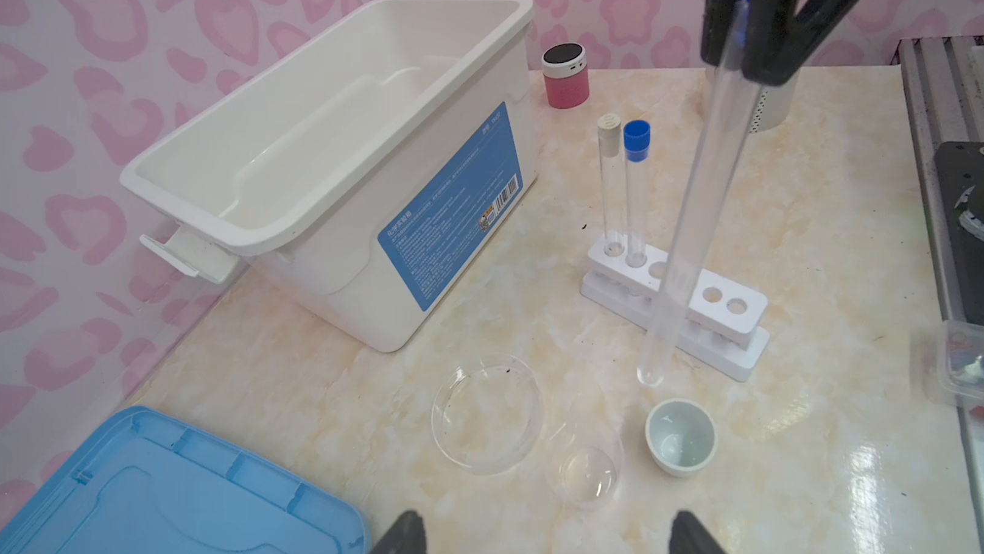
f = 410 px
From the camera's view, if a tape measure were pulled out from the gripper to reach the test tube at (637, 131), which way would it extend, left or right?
Right.
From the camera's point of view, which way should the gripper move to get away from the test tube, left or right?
Left.
